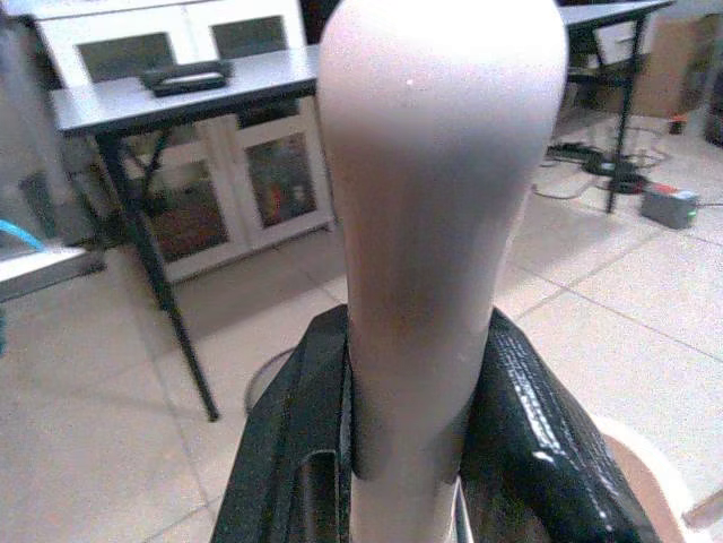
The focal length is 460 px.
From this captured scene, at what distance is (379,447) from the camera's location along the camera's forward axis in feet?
0.252

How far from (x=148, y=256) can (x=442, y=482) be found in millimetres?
810

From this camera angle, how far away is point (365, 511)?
0.088 m

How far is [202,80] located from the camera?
840 millimetres

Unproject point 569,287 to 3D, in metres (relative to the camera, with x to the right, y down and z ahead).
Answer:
(0.532, 0.049, 1.215)

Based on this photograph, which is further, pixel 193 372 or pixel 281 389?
pixel 193 372

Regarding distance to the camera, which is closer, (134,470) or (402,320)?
(402,320)

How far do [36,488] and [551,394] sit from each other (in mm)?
1138

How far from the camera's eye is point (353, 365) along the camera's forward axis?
6.9 cm

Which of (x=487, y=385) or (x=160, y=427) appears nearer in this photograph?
(x=487, y=385)

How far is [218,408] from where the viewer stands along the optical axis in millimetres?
1005

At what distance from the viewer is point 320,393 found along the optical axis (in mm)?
65

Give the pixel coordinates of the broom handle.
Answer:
(435, 215)

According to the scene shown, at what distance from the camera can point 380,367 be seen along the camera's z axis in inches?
2.62

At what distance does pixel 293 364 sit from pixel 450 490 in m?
0.041

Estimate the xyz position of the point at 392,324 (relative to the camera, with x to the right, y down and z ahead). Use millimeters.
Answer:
(3, 7, 61)

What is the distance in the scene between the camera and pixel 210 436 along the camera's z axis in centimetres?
95.0

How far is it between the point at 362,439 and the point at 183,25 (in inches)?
54.28
